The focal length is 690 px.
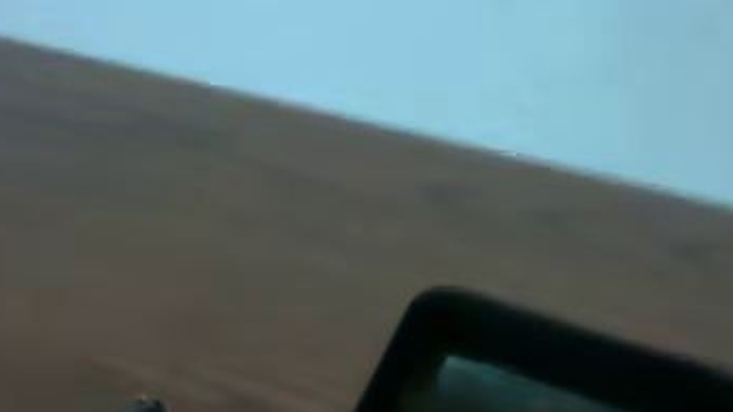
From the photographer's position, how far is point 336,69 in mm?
609

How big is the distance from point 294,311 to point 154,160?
18.7cm

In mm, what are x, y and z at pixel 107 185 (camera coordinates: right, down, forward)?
(-164, -13, 479)

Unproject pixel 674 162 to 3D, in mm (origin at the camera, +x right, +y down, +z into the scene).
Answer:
(272, -39, 576)

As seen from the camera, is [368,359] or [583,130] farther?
[583,130]

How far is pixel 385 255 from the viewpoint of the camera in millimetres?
451

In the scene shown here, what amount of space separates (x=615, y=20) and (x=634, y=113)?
0.272ft

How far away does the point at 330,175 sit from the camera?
53.3 cm

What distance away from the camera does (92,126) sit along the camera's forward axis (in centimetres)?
54.6

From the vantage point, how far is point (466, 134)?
608mm

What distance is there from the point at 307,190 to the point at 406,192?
0.244ft

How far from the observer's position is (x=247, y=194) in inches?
19.46

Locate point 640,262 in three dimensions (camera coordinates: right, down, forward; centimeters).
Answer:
(20.2, 4.2, 48.5)

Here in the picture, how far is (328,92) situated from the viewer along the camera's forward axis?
2.036 feet

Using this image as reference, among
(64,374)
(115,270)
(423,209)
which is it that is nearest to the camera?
(64,374)

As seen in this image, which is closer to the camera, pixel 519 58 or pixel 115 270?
pixel 115 270

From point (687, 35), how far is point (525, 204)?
193mm

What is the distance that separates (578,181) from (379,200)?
0.639 ft

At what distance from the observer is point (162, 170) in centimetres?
50.4

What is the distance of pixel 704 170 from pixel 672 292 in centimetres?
17.0

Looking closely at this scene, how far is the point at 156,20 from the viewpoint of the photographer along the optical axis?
2.069 feet

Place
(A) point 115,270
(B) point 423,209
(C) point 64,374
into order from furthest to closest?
(B) point 423,209 > (A) point 115,270 > (C) point 64,374

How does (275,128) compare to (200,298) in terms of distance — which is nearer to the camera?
(200,298)
